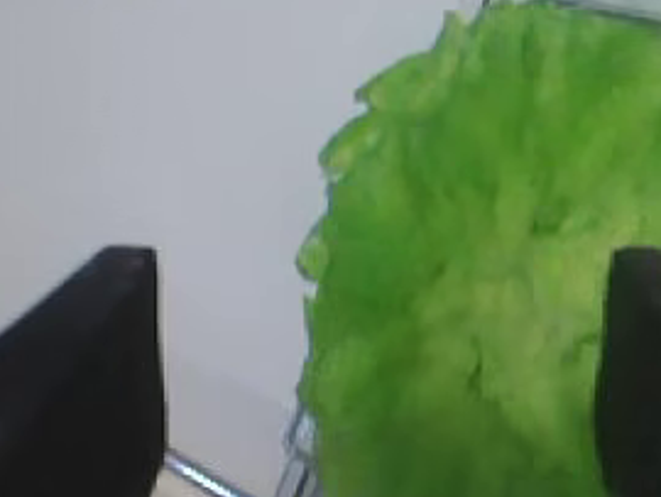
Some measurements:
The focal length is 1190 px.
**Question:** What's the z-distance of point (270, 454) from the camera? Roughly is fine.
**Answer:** 0.34 m.

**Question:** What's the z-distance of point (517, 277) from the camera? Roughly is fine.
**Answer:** 0.25 m.

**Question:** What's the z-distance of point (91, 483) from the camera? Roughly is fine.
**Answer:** 0.10 m.

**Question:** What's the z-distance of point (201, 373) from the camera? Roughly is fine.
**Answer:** 0.36 m.

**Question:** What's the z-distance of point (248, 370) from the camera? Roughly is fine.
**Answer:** 0.35 m.

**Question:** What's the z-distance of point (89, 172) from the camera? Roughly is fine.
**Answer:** 0.42 m.

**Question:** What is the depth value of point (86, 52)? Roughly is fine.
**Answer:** 0.43 m.

